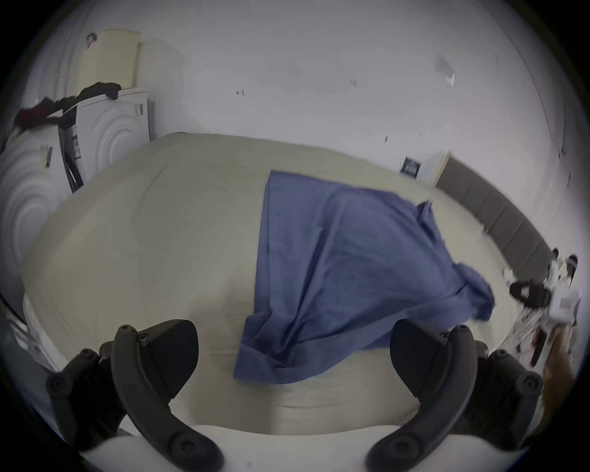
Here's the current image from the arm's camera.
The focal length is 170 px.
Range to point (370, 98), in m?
0.81 m.
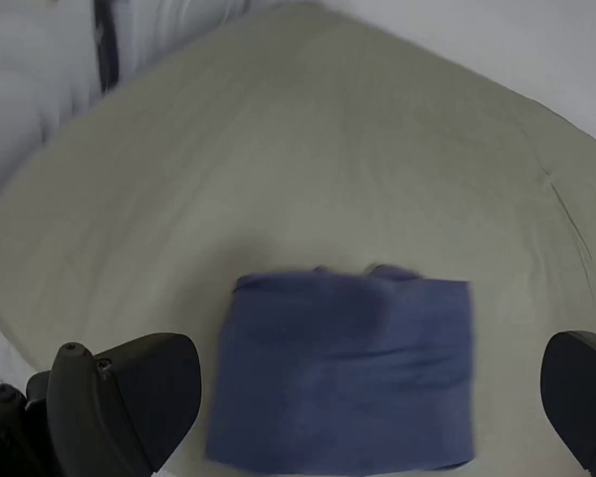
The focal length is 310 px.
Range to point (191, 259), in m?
0.34 m.
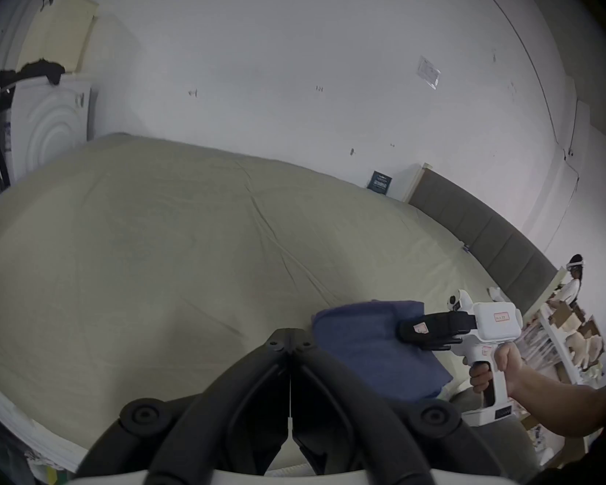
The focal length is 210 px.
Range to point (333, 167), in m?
1.23 m.
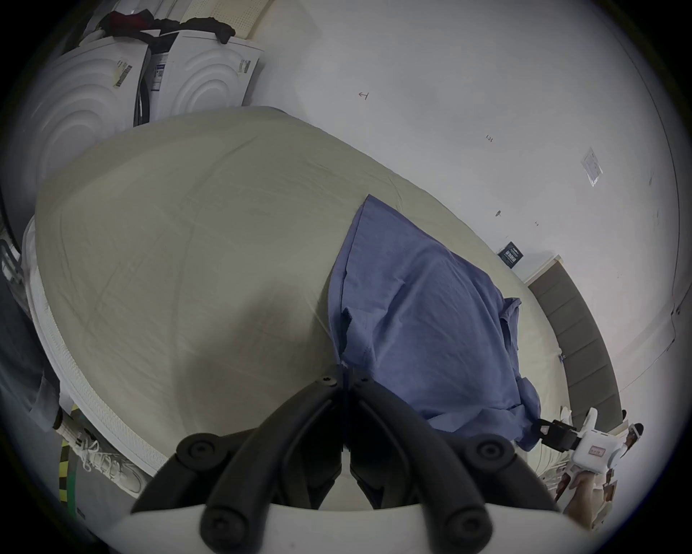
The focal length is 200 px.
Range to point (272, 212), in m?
0.30 m.
